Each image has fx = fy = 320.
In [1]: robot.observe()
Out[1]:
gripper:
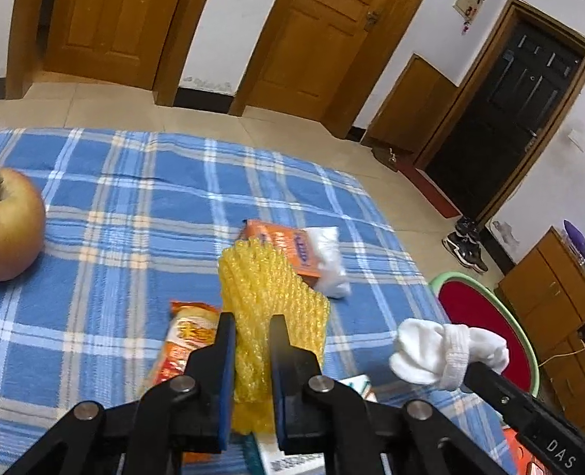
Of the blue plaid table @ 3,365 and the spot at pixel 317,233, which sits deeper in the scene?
spot at pixel 317,233
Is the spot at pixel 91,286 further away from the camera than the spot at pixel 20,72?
No
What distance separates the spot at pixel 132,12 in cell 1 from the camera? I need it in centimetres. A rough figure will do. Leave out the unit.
128
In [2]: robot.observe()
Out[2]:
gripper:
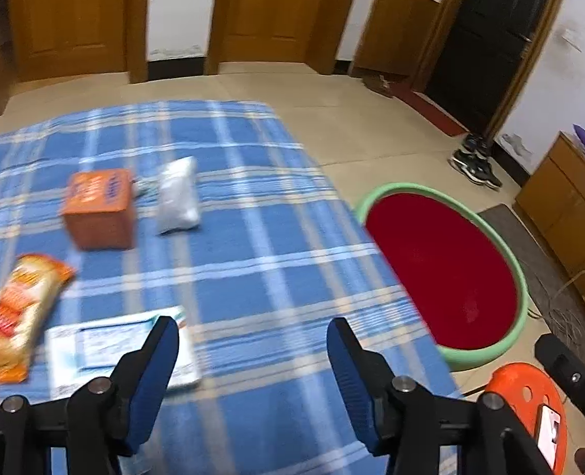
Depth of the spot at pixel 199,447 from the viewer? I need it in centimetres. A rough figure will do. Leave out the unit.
15
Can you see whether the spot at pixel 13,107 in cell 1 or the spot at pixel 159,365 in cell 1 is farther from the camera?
spot at pixel 13,107 in cell 1
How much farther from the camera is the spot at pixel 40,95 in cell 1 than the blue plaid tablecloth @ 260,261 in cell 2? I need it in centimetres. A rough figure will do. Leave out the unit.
93
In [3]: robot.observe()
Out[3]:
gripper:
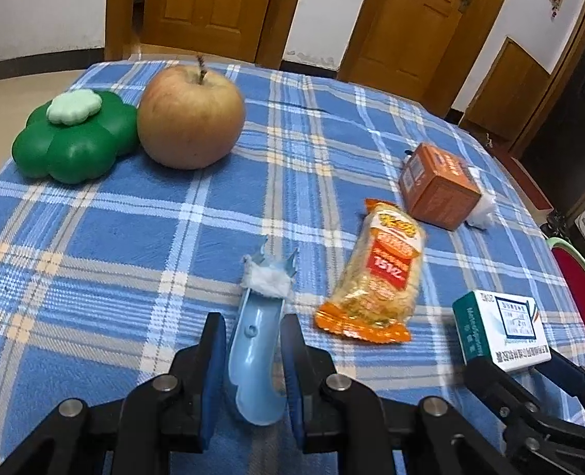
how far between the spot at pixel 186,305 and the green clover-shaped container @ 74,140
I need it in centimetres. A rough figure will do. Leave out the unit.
12
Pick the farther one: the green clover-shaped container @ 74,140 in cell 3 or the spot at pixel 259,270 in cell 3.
green clover-shaped container @ 74,140 in cell 3
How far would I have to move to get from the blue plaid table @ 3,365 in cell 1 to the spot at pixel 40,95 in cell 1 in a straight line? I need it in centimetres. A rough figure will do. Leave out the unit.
180
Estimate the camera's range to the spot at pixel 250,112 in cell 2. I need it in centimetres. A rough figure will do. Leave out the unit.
39
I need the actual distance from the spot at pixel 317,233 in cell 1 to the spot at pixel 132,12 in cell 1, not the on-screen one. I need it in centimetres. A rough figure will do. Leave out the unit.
183
